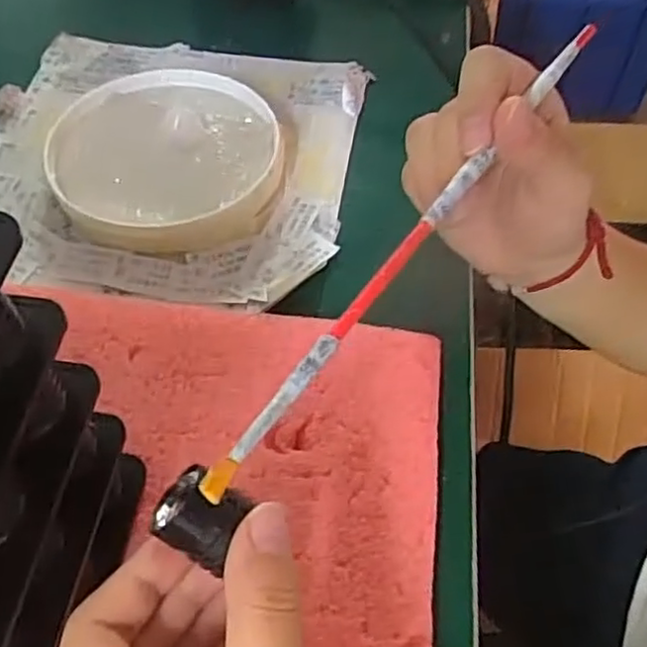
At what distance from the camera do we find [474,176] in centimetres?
25.8

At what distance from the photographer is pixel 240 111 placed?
0.388 meters

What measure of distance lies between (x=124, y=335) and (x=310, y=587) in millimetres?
135

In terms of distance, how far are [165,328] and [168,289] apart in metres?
0.032

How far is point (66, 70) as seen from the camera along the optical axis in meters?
0.430

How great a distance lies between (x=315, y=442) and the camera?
28.0 centimetres

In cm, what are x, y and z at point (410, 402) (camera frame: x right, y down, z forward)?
(3.6, 3.3, 29.2)

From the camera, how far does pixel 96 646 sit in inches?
7.33

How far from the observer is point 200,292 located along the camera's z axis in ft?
1.096

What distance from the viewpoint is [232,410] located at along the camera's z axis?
0.289 meters

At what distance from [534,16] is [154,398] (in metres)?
1.468

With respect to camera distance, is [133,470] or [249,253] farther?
[249,253]

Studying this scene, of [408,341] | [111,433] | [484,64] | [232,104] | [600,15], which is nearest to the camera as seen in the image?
[111,433]

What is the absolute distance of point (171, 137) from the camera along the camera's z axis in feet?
1.243

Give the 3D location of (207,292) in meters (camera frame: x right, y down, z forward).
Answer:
(-0.056, -0.015, 0.334)

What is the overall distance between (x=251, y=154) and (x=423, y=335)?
136mm

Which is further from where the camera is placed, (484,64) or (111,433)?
(484,64)

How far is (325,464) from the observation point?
27.3 centimetres

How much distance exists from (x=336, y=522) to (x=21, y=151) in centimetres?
27.3

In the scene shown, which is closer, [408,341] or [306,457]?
[306,457]

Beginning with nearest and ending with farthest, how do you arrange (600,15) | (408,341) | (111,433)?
1. (111,433)
2. (408,341)
3. (600,15)

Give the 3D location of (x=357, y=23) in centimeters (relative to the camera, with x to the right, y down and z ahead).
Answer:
(2.4, -21.0, 48.9)

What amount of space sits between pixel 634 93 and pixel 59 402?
1.668m
